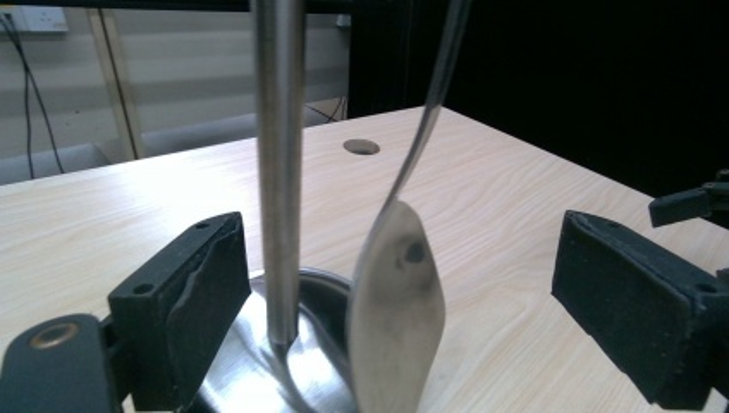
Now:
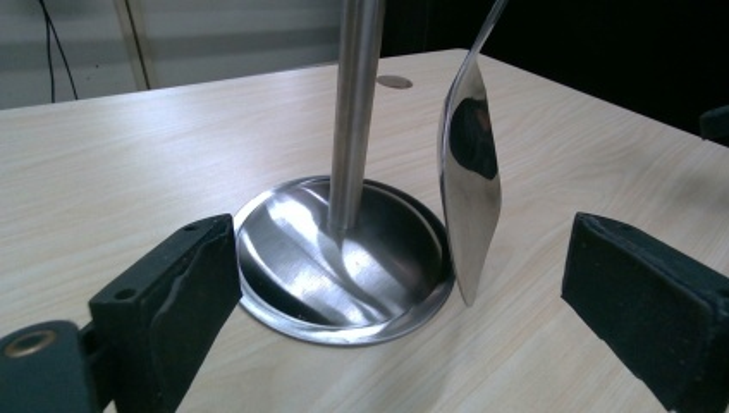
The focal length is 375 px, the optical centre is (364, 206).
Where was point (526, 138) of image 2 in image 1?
[490, 210]
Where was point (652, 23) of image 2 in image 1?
[616, 76]
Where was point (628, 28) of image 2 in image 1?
[595, 80]
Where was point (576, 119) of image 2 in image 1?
[541, 184]
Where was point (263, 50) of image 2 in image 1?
[247, 92]
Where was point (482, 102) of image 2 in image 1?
[412, 230]
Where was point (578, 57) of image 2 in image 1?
[550, 105]
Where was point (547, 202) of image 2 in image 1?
[505, 288]
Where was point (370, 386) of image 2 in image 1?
out of view
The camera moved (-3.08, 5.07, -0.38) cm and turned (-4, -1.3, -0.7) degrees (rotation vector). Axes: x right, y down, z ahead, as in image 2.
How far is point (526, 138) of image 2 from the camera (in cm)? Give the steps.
Same point in image 1: (490, 210)
Lens distortion: small
With the camera's turn undone = (490, 210) rotated by (4, 1.3, 0.7) degrees = (500, 185)
Shift in y = 185 − 138 = 47 px
Pixels from centre = 185 − 206 = -21 px
Depth = (focal length × move down − pixels from centre × move ahead) / shift = (375 × 5.07 − (-21) × (-0.38)) / 47 = (1901.25 − 7.98) / 47 = 1893.27 / 47 = 40.3 cm
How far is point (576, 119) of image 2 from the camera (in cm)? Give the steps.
Same point in image 1: (541, 184)
Lens distortion: small
With the camera's turn undone = (541, 184) rotated by (4, 1.3, 0.7) degrees = (553, 159)
Shift in y = 159 − 119 = 40 px
Pixels from centre = 159 − 206 = -47 px
Depth = (focal length × move down − pixels from centre × move ahead) / shift = (375 × 5.07 − (-47) × (-0.38)) / 40 = (1901.25 − 17.86) / 40 = 1883.39 / 40 = 47.1 cm
